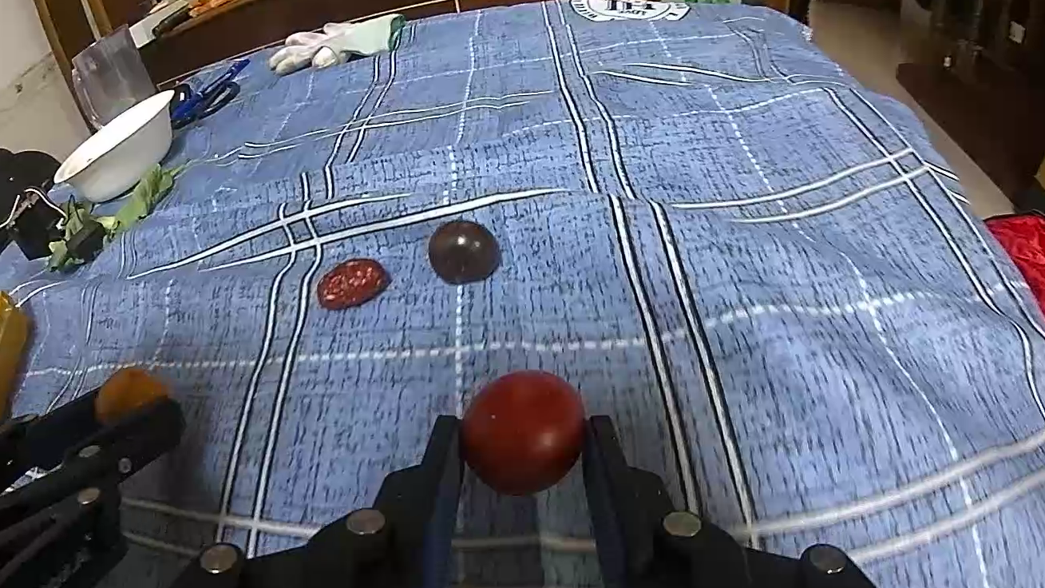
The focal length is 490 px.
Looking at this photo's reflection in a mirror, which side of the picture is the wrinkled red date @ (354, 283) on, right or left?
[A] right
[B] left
[A] right
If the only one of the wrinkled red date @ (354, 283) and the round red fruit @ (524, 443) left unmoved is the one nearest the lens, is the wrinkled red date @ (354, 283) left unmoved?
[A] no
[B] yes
[A] no
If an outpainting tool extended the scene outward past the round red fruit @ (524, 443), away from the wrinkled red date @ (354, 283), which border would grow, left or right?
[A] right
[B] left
[A] right
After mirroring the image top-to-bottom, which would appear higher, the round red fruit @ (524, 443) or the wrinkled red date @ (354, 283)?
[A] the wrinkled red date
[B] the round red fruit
[B] the round red fruit
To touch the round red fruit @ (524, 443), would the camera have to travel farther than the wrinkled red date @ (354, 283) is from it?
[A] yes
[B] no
[B] no
